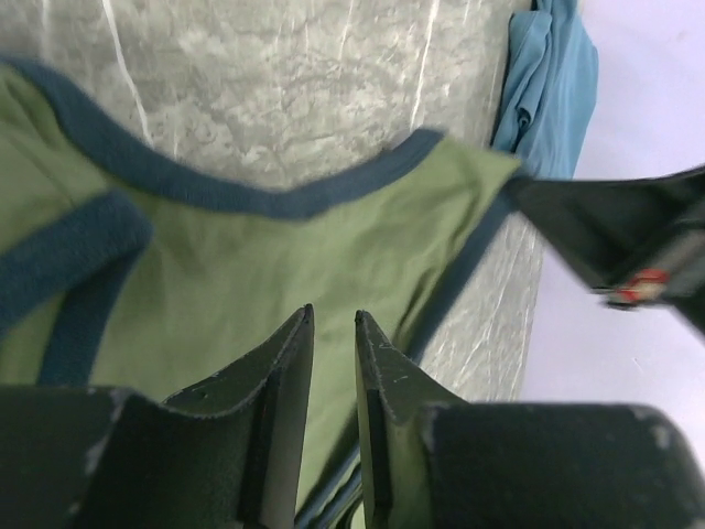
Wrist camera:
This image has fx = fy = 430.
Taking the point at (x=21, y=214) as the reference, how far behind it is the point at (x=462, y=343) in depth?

about 30.4 cm

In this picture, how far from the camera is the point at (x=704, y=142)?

about 48.8 cm

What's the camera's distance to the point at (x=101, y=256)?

about 13.9 cm

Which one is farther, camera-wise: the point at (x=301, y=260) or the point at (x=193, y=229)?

the point at (x=301, y=260)

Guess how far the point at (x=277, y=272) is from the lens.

about 20.9 cm

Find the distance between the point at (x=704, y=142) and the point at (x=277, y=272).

about 54.1 cm

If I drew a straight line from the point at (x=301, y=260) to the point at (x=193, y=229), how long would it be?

about 6.3 cm

